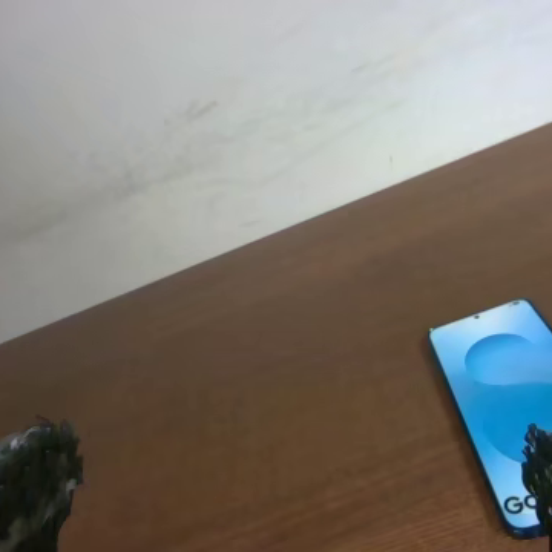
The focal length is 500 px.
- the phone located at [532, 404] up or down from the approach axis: down
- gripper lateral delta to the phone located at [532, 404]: 126 mm to the right
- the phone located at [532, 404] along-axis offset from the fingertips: 151 mm
